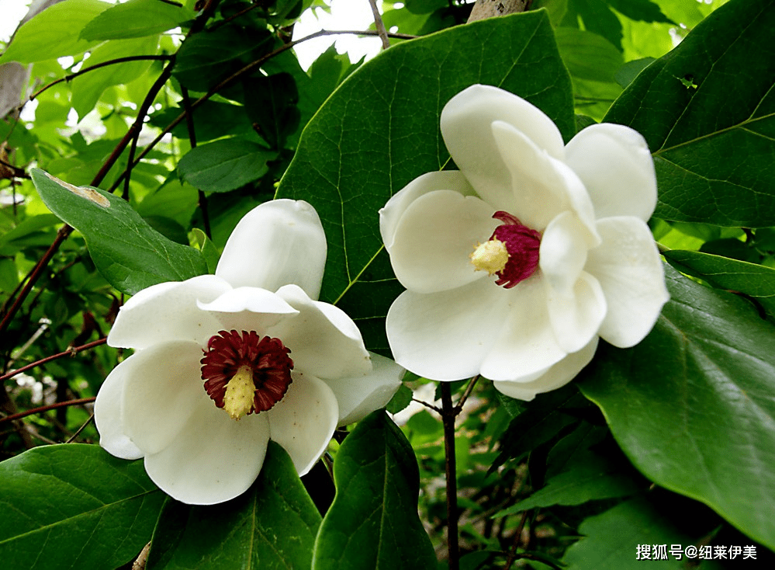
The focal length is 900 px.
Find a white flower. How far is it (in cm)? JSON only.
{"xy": [522, 248], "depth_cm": 27.6}
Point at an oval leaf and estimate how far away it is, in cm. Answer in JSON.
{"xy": [119, 237], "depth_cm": 29.9}
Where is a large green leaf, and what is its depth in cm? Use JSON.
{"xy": [408, 141], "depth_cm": 28.5}
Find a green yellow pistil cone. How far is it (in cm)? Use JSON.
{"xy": [240, 393], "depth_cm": 28.0}
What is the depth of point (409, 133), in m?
0.28
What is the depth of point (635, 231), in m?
0.24
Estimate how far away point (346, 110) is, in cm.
28.6
